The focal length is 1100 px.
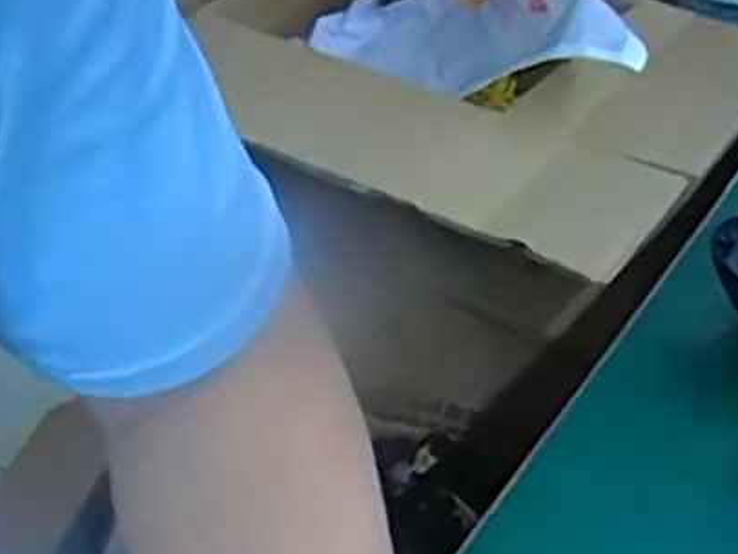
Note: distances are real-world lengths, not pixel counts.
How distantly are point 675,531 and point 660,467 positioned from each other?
0.032 meters

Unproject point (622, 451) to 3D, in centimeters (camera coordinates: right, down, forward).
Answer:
(11.5, 7.9, 50.0)

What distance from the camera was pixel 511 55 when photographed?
0.954 m

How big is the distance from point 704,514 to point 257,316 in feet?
0.754

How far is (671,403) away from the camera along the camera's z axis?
51.0 cm

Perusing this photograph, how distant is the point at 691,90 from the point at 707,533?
75.7cm

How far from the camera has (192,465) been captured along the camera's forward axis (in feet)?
1.158

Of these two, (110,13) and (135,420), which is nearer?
(110,13)

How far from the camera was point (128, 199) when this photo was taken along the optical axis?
313 millimetres

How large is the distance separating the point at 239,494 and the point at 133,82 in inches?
5.03

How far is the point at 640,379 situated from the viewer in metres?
0.522

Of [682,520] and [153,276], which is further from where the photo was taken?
[682,520]

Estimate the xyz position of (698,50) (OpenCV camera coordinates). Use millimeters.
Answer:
(340, -234, 1140)

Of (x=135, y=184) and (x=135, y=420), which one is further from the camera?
(x=135, y=420)

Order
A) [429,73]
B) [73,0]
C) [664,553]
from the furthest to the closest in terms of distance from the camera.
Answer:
[429,73] > [664,553] > [73,0]

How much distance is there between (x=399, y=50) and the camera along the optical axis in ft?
3.499

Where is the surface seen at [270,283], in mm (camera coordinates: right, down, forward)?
(-33, 2, 364)

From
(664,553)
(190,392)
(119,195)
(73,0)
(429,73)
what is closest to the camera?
(73,0)

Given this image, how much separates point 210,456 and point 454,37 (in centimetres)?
74.0

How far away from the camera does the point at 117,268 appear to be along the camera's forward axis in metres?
0.322

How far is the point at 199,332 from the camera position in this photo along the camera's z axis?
349mm

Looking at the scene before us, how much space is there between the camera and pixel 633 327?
0.540m

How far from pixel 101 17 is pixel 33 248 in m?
0.066
